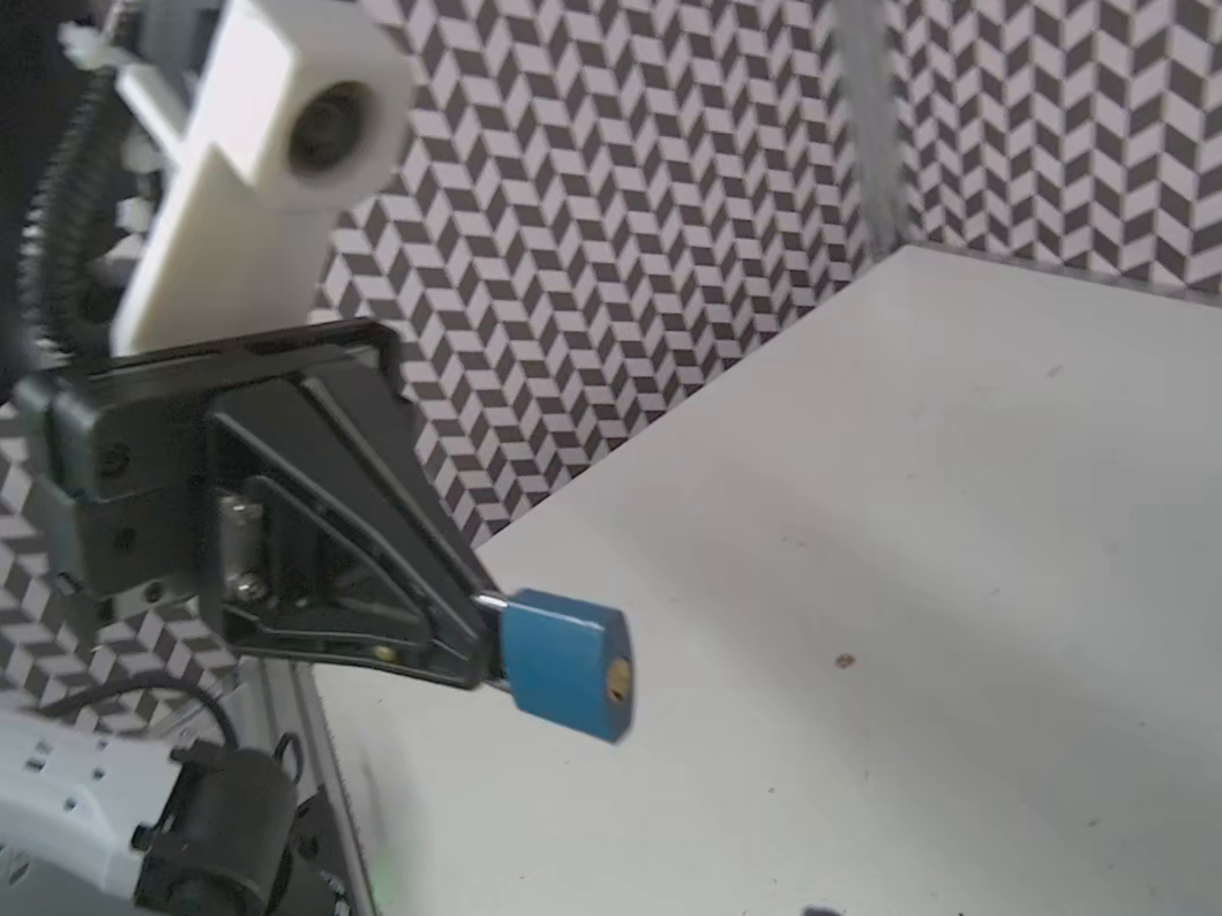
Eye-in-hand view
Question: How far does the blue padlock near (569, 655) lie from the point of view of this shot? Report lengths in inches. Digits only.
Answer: 5.6

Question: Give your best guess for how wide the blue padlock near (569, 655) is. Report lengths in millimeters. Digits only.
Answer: 25

